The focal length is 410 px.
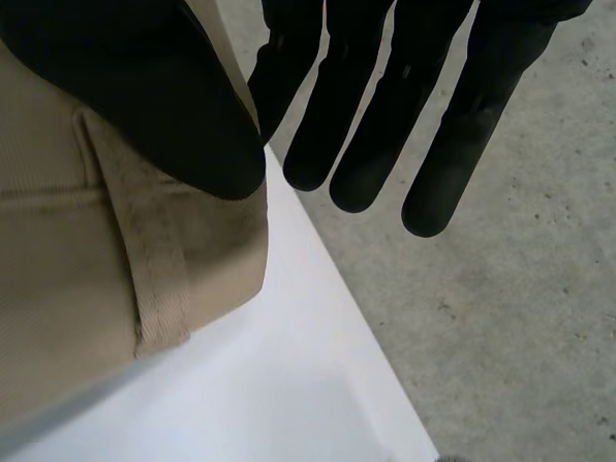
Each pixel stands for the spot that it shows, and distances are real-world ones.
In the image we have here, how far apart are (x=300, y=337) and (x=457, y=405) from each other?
0.322 metres

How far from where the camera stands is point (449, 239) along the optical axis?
21.54 inches

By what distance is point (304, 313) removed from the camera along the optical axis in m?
0.411

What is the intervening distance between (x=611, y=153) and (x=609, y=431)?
1.129 ft

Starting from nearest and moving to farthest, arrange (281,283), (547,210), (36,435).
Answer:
(36,435), (281,283), (547,210)

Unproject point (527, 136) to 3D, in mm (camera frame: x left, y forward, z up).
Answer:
(-273, 506, 117)

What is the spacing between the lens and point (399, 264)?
1.870 feet

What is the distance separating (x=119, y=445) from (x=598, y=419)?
1.905 feet

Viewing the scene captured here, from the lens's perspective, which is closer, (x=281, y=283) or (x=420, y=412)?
(x=281, y=283)

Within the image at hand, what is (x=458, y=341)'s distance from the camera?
1.831 feet

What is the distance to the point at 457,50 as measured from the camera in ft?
1.700

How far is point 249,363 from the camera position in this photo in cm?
28.7

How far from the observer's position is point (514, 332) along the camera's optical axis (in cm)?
53.6

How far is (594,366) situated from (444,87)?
399 millimetres

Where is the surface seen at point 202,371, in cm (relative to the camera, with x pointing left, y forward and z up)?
(6.3, 24.2, -8.4)

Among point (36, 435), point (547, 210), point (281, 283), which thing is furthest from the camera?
point (547, 210)

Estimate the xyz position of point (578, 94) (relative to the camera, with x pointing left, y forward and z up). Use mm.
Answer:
(-323, 485, 163)

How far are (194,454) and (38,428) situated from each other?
81mm

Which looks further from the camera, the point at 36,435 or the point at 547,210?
the point at 547,210

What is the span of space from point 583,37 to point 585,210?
8.03 inches

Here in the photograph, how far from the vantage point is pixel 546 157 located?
50.3cm

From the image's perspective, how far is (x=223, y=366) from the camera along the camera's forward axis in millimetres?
261

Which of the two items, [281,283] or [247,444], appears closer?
[247,444]
